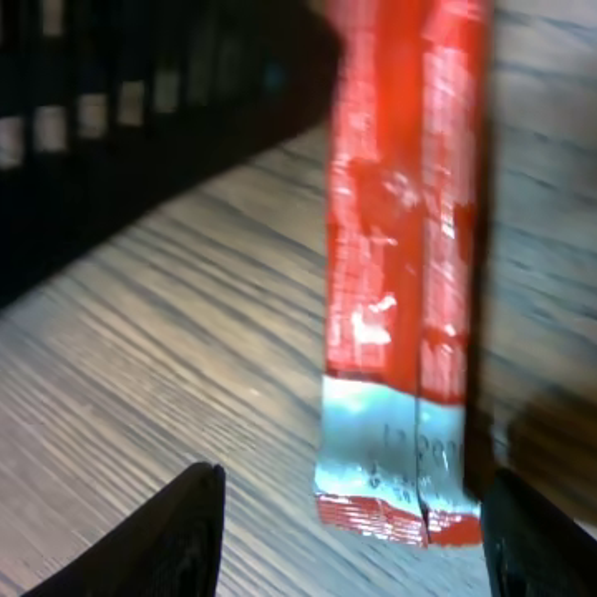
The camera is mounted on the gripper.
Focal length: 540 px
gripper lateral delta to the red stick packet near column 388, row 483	right: 0.6 centimeters
